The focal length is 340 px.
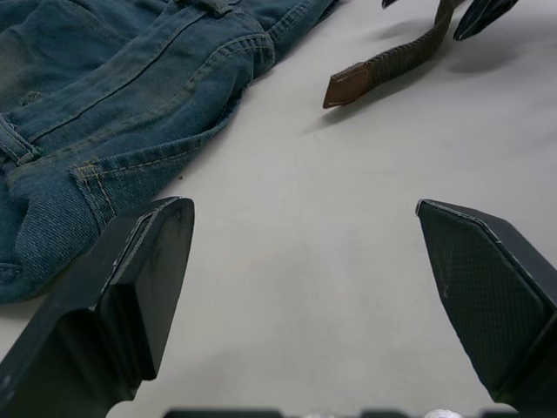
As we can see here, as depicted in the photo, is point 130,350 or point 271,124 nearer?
point 130,350

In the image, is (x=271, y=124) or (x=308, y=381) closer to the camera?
(x=308, y=381)

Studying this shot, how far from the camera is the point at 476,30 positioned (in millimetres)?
253

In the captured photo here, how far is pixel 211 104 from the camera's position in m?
0.234

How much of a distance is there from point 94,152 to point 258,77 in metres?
0.138

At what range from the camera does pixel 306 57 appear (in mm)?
291

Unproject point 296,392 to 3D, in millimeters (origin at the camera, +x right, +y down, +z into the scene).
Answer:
(7, 68, 125)

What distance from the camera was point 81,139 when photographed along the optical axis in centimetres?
22.3

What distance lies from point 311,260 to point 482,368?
3.66 inches

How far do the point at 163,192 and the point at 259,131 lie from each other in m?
0.075

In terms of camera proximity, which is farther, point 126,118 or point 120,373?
point 126,118

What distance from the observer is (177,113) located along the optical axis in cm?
23.0

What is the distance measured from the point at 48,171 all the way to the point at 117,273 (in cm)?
18.0

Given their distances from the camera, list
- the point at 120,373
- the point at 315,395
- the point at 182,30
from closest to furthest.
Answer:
the point at 120,373, the point at 315,395, the point at 182,30

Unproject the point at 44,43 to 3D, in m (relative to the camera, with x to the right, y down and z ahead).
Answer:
(-0.200, -0.141, 0.297)

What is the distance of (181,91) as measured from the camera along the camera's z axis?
248 mm

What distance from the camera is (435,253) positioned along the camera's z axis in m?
0.092

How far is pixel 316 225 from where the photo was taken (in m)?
0.173

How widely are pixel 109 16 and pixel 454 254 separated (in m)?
0.365

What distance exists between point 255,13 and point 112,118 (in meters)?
0.150

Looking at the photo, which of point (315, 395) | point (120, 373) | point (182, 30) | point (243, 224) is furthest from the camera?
point (182, 30)

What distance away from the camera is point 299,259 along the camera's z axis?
0.161 meters

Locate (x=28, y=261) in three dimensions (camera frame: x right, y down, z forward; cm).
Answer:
(-11.6, 2.6, 16.1)
